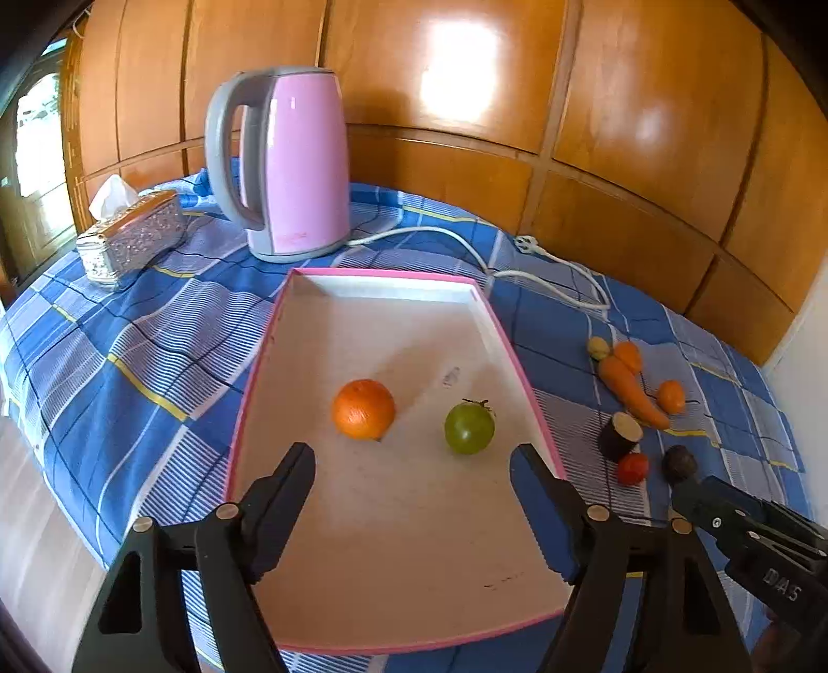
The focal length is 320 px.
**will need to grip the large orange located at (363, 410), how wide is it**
3.8 centimetres.

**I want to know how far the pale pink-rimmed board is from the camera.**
15.4 centimetres.

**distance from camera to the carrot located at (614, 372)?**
26.9 centimetres.

